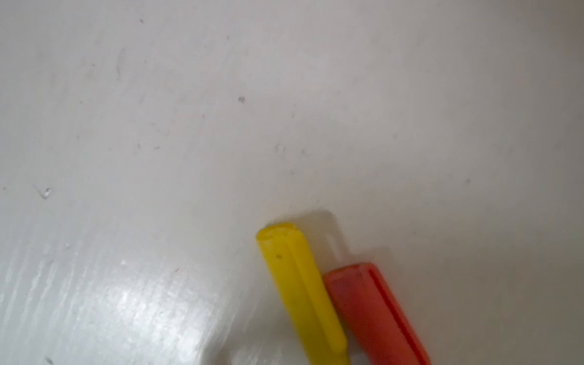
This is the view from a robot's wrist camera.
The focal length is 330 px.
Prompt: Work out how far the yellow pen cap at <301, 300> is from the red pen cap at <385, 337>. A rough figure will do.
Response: 2cm

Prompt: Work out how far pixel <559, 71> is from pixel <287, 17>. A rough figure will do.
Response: 7cm

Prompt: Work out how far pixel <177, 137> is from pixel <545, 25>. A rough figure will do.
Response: 10cm

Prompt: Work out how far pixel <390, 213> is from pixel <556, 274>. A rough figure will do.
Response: 4cm

